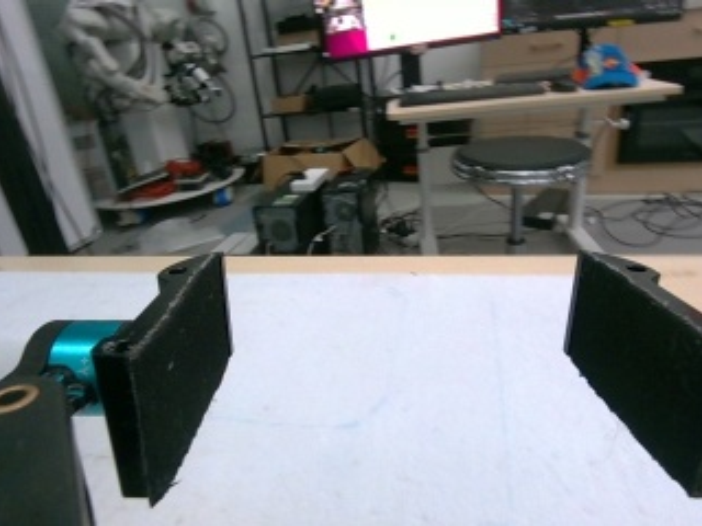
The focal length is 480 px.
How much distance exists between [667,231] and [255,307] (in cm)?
209.3

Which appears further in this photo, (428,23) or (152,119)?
(152,119)

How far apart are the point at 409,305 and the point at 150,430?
345 millimetres

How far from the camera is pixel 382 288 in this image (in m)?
0.437

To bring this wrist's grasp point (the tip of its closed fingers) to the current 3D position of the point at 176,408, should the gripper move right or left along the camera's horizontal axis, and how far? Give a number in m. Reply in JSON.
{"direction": "left", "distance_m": 0.036}

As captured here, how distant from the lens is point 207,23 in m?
3.279

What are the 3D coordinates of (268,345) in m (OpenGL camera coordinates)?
(-0.065, -0.065, -0.377)

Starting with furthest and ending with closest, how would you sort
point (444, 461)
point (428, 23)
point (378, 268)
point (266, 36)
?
point (266, 36) → point (428, 23) → point (378, 268) → point (444, 461)

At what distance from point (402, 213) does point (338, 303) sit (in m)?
2.111

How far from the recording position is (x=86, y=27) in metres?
2.476

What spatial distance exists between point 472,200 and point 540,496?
8.146 ft

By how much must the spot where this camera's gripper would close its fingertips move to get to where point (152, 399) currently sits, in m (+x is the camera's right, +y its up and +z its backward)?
(-0.037, -0.014, 0.043)

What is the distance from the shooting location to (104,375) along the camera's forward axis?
0.064m

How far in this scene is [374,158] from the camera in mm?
2869

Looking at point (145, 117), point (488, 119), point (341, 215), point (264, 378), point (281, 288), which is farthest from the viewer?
point (145, 117)

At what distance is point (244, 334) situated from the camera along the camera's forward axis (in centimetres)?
39.4

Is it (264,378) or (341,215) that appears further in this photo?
(341,215)

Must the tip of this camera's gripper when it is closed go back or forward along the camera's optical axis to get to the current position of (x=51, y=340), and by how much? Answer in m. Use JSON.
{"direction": "back", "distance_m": 0.037}

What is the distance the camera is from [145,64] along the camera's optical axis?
109.02 inches

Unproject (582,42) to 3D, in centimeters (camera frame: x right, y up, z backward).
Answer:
(83.1, 79.3, -170.5)

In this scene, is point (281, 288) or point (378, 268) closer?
point (281, 288)

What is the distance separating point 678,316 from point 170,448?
81 mm

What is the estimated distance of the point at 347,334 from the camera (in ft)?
1.235

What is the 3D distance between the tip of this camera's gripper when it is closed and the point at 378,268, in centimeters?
39.1

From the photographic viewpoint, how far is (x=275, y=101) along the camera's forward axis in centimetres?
321.9

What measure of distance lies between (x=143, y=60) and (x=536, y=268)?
9.663ft

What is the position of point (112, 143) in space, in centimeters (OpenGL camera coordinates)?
(-145.5, 73.1, -289.4)
